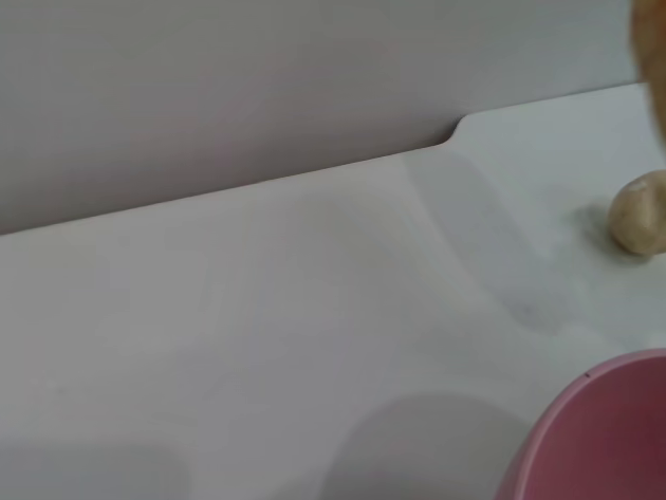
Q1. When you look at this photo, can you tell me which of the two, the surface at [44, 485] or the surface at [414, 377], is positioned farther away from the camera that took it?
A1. The surface at [414, 377]

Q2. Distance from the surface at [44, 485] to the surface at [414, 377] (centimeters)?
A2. 17.0 cm

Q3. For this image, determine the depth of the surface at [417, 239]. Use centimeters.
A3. 39.1 cm

